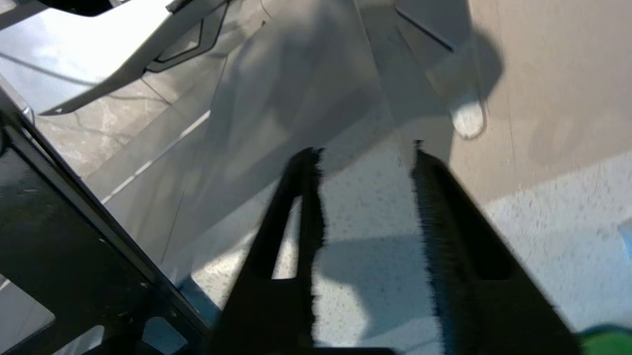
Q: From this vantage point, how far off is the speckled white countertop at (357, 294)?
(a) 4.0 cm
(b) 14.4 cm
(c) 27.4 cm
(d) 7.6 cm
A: (c) 27.4 cm
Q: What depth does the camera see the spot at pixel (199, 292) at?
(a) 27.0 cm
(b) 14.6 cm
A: (a) 27.0 cm
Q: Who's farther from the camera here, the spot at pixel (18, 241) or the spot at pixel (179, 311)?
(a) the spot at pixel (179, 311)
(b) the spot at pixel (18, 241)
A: (a) the spot at pixel (179, 311)
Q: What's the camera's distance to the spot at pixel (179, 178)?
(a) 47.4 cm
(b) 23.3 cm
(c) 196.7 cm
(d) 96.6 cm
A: (a) 47.4 cm
